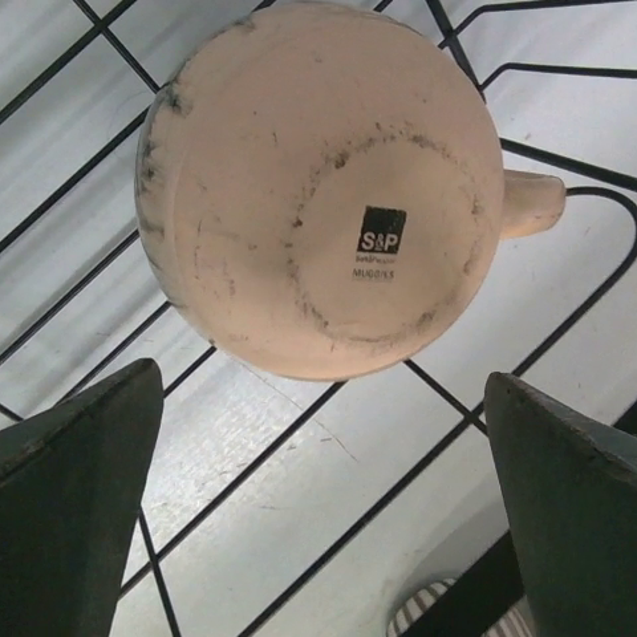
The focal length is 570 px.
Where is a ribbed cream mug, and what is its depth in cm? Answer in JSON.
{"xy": [333, 199], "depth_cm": 12.2}
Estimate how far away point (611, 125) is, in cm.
29.8
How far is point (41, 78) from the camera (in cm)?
18.6
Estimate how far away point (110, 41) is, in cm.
18.9
